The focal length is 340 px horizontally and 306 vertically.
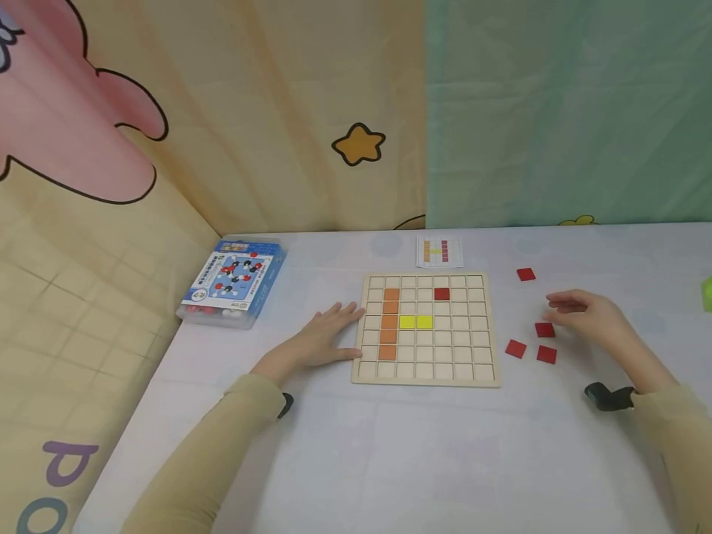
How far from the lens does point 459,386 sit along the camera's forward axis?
1.627 ft

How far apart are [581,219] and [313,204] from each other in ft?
1.72

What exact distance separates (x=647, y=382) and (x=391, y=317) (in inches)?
13.77

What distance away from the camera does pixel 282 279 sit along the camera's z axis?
0.68 meters

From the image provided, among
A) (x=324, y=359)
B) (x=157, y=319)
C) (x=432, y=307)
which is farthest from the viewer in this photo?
(x=157, y=319)

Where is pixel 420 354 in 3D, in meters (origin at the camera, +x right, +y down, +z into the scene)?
(0.103, 0.154, 0.537)

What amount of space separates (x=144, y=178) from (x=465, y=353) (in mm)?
604

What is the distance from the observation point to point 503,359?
50.2 cm

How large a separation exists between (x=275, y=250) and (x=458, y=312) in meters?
0.37

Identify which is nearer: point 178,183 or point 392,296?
point 392,296

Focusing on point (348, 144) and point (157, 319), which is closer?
point (348, 144)

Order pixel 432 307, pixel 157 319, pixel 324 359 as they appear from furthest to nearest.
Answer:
1. pixel 157 319
2. pixel 432 307
3. pixel 324 359

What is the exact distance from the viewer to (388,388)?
0.51 m

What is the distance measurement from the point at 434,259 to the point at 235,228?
45.1 centimetres

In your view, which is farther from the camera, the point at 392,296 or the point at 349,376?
the point at 392,296

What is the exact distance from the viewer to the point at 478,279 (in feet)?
1.95

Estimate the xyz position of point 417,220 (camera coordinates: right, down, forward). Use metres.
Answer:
(0.130, -0.107, 0.715)

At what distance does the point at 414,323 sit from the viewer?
22.37 inches

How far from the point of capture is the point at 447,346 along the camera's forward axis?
1.761 ft

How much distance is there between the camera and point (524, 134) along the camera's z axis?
50.0 centimetres

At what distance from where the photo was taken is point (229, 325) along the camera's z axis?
619 mm

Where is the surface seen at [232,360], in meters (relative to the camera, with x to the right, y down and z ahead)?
(-0.200, 0.170, 0.583)

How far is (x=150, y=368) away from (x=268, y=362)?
28.6 cm
